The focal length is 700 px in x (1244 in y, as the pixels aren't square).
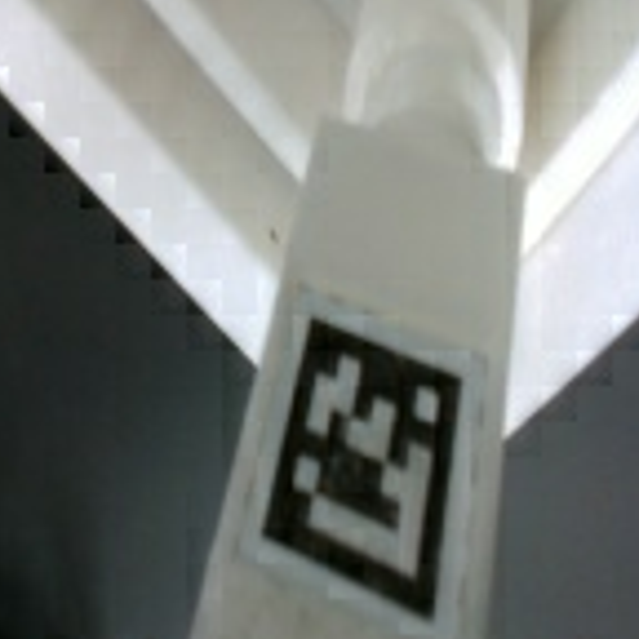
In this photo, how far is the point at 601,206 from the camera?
132mm

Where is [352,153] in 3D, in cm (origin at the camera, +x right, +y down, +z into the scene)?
(0.4, -1.2, 9.0)

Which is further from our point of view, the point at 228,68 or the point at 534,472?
the point at 534,472

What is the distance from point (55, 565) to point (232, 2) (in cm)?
24.2

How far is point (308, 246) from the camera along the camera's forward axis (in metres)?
0.09

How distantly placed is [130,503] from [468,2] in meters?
0.22

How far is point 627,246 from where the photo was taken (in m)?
0.13

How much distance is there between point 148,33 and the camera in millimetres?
158

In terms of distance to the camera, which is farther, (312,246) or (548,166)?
(548,166)

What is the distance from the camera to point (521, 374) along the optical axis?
155 mm

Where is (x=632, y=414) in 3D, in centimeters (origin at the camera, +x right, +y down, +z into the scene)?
(8.3, 1.4, 19.4)

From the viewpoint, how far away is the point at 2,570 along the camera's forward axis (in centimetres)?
34.5

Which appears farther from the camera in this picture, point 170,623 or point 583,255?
point 170,623

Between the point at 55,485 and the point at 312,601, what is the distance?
25.0 cm

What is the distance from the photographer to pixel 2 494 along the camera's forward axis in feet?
1.02

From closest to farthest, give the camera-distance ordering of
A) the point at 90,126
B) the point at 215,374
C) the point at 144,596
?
the point at 90,126 < the point at 215,374 < the point at 144,596

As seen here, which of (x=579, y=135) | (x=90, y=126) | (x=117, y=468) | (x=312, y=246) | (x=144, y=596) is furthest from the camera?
(x=144, y=596)

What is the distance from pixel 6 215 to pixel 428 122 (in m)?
0.18

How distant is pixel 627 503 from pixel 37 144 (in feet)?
0.60

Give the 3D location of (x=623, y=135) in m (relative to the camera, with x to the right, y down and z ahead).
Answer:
(0.052, -0.018, 0.125)

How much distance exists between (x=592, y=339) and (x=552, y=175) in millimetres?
28

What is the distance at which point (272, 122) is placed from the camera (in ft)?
0.46

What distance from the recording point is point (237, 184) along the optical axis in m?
0.16
